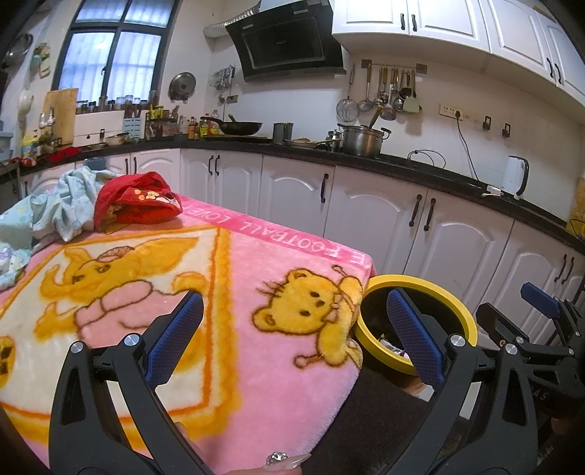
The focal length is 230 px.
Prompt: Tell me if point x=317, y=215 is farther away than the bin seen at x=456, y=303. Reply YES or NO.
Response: YES

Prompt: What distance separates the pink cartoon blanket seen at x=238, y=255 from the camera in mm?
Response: 393

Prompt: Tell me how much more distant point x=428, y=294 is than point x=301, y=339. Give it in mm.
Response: 205

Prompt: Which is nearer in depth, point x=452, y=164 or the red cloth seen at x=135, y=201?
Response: red cloth seen at x=135, y=201

